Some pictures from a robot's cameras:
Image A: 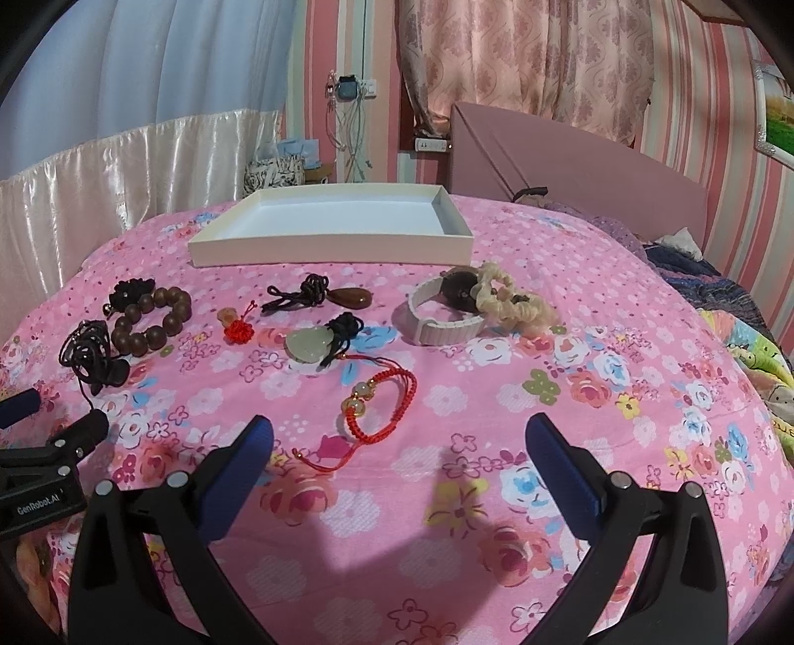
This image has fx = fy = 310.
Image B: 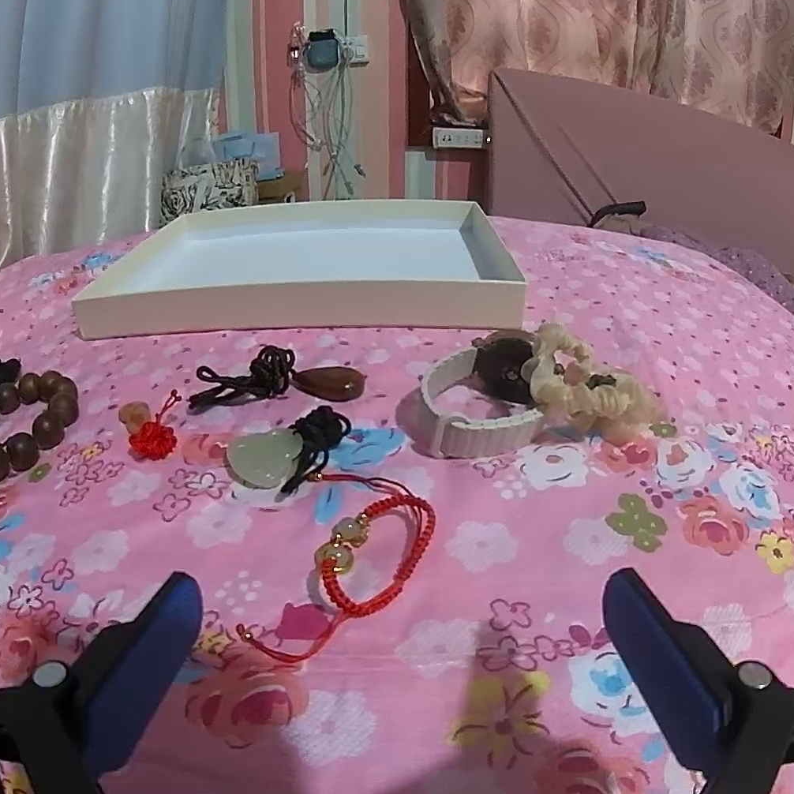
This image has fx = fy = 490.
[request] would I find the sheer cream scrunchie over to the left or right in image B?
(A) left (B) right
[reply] (B)
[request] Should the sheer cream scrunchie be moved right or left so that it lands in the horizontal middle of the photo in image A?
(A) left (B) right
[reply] (A)
